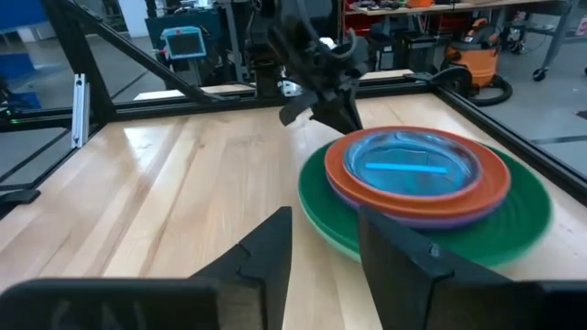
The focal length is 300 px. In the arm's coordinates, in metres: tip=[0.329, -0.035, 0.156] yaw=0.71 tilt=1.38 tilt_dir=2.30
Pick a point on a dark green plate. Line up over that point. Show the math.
Dark green plate: pixel (492, 241)
Spot straight below the gripper: below the picture
Gap right in the picture ≈ 0.150 m
Gap up in the picture ≈ 0.101 m
Picture right, in the arm's axes = (cos(yaw), sin(yaw)) = (cos(0.71), sin(0.71)) = (0.758, 0.652)
Picture up, in the arm's axes = (-sin(yaw), cos(yaw)) = (-0.652, 0.758)
Move = gap right × picture right + gap up × picture up = 0.150 × (0.758, 0.652) + 0.101 × (-0.652, 0.758) = (0.048, 0.174) m
Target = tip + move = (0.329, -0.035) + (0.048, 0.174) = (0.377, 0.139) m
Distance to move = √(0.048² + 0.174²) = 0.180 m
Lined up before moving (within 0.02 m)? 0.180 ≥ 0.02, so no
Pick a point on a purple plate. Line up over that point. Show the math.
Purple plate: pixel (447, 225)
Spot straight below the gripper: below the picture
Gap right in the picture ≈ 0.116 m
Gap up in the picture ≈ 0.115 m
Picture right, in the arm's axes = (cos(yaw), sin(yaw)) = (cos(0.71), sin(0.71)) = (0.758, 0.652)
Picture up, in the arm's axes = (-sin(yaw), cos(yaw)) = (-0.652, 0.758)
Move = gap right × picture right + gap up × picture up = 0.116 × (0.758, 0.652) + 0.115 × (-0.652, 0.758) = (0.013, 0.163) m
Target = tip + move = (0.329, -0.035) + (0.013, 0.163) = (0.342, 0.128) m
Distance to move = √(0.013² + 0.163²) = 0.164 m
Lined up before moving (within 0.02 m)? 0.164 ≥ 0.02, so no
